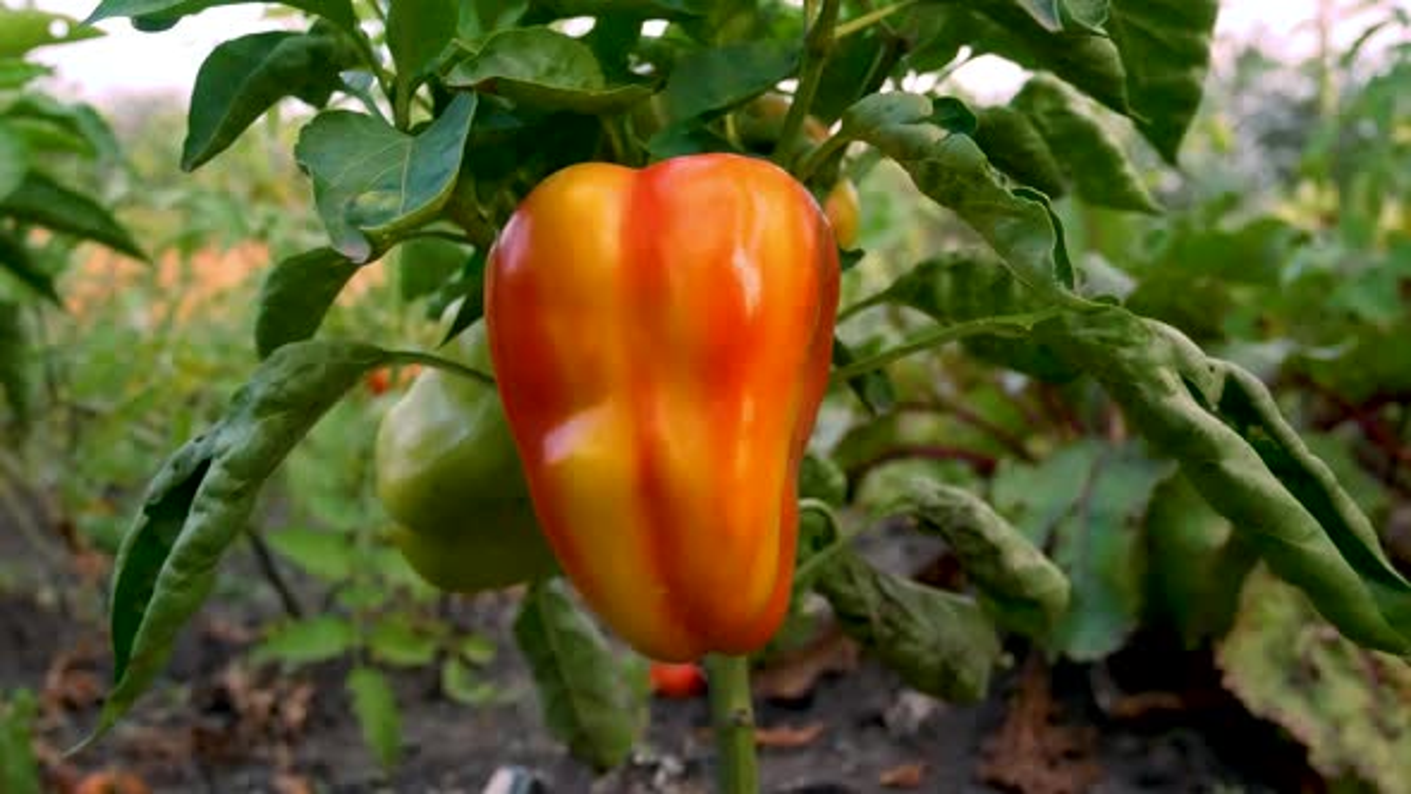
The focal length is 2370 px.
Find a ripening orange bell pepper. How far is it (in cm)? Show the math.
Position in the image: (668, 388)
Endpoints: (658, 163), (682, 661)
Span in the image = sqrt((682 - 658)^2 + (661 - 163)^2) = 499 px
True span ≈ 9.7 cm
Depth = focal length * true span / span in the image = 2370 * 9.7 / 499 = 46.1 cm
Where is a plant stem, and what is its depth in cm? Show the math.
Position in the image: (948, 336)
Endpoints: (833, 371), (1060, 309)
Span in the image = sqrt((1060 - 833)^2 + (371 - 309)^2) = 235 px
True span ≈ 4.8 cm
Depth = focal length * true span / span in the image = 2370 * 4.8 / 235 = 48.4 cm
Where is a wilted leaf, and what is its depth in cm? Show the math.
Position in the image: (579, 678)
Endpoints: (532, 587), (622, 759)
Span in the image = sqrt((622 - 532)^2 + (759 - 587)^2) = 194 px
True span ≈ 5.2 cm
Depth = focal length * true span / span in the image = 2370 * 5.2 / 194 = 63.5 cm
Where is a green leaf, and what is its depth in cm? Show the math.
Position in the image: (214, 505)
Endpoints: (89, 740), (319, 343)
Span in the image = sqrt((319 - 89)^2 + (740 - 343)^2) = 459 px
True span ≈ 9.2 cm
Depth = focal length * true span / span in the image = 2370 * 9.2 / 459 = 47.5 cm
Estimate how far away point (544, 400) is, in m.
0.468
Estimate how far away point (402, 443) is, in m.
0.556
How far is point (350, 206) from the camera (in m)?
0.422
